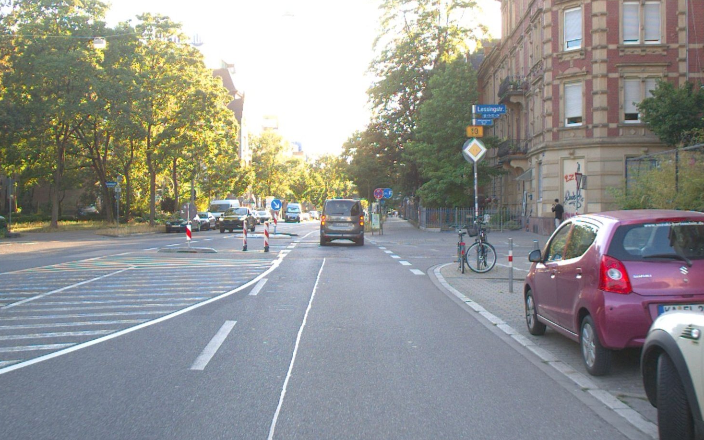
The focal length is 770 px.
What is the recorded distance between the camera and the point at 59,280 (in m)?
15.2

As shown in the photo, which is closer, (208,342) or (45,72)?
(208,342)

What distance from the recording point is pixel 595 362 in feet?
24.2

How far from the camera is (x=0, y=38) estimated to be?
45974mm

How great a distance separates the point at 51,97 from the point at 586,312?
143ft

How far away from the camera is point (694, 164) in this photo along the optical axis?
16.1 metres

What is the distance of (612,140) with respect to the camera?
121 ft

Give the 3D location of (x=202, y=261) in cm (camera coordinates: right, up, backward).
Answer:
(-401, -107, -2076)

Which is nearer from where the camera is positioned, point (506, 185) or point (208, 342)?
point (208, 342)

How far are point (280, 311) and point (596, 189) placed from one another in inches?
1142

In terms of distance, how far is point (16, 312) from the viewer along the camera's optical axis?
10.8 meters

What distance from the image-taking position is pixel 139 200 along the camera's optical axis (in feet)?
224

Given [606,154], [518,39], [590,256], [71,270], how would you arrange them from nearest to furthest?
[590,256] → [71,270] → [606,154] → [518,39]

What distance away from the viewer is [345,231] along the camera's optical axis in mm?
31843

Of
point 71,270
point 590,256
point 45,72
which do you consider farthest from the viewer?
point 45,72

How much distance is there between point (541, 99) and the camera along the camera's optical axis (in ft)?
134

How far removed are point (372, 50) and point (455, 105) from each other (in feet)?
39.1

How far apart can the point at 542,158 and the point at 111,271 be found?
2798 centimetres

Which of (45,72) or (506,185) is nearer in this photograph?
(45,72)

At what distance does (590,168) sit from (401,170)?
79.8 feet

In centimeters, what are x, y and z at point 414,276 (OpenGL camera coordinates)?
(140, -121, -1746)

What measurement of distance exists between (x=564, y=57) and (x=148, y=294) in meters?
30.2

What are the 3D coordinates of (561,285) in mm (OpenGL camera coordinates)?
(2248, -667, -8333)
